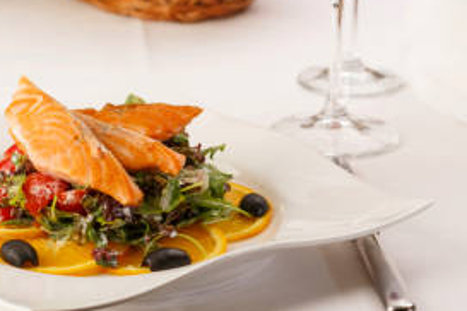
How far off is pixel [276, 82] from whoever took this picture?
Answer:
It's roughly 1.32m from the lens.
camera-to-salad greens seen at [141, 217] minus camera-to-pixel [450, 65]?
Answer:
Estimated -0.22m.
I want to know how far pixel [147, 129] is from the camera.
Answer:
I'd estimate 1.07m.
